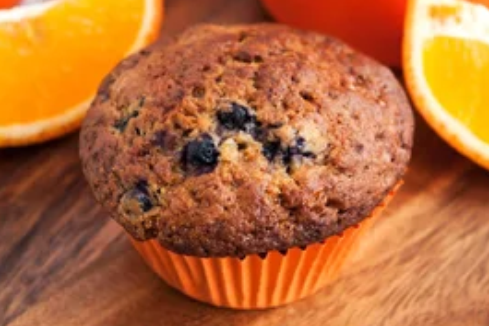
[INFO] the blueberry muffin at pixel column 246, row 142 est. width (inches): 2.8
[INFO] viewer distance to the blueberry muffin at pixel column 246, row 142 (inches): 17.5
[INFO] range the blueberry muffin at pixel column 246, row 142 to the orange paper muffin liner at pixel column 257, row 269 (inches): 1.1
